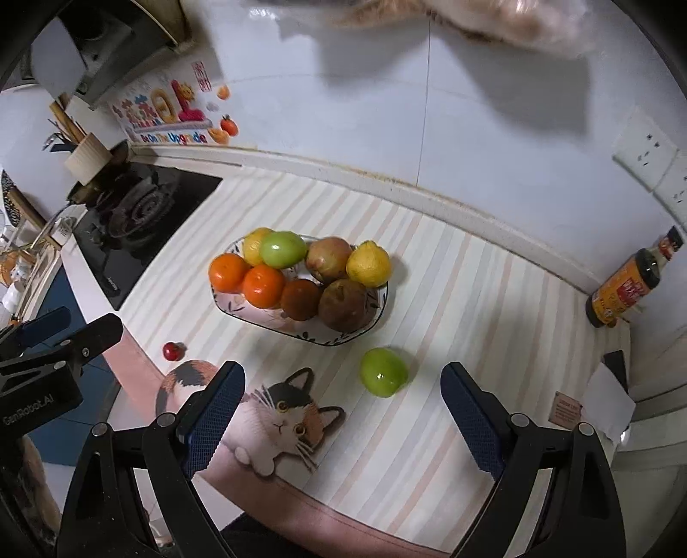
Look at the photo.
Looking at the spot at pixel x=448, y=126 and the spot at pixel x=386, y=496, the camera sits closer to the spot at pixel x=386, y=496.
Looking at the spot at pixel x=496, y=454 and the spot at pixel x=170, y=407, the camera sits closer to the spot at pixel x=496, y=454.
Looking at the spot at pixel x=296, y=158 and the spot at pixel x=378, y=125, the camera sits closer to the spot at pixel x=378, y=125.
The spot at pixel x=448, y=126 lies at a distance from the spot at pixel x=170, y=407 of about 57 centimeters.
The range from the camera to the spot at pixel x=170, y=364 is 35 centimeters.
